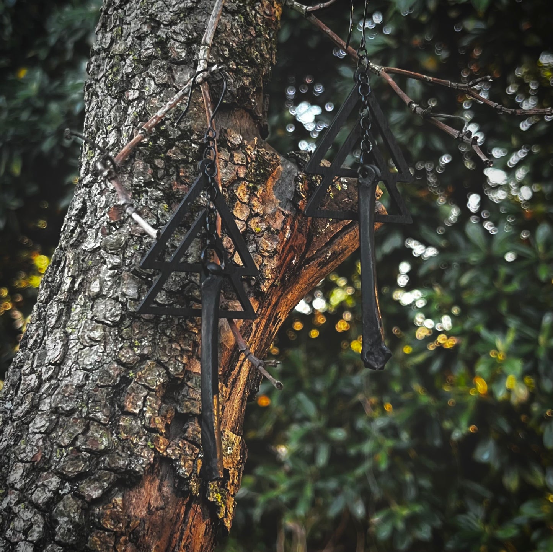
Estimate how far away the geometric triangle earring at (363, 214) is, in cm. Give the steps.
Endpoints: (374, 95), (363, 361)
Real size ~ 6.6 cm
Size in the image = sqrt((374 - 363)**2 + (361 - 95)**2) = 266 px
Focal length ~ 2000 px
Depth = focal length * real size / size in the image = 2000 * 6.6 / 266 = 49.6 cm
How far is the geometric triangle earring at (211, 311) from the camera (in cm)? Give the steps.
Endpoints: (221, 72), (201, 439)
Real size ~ 8.8 cm
Size in the image = sqrt((221 - 201)**2 + (439 - 72)**2) = 368 px
Depth = focal length * real size / size in the image = 2000 * 8.8 / 368 = 47.8 cm
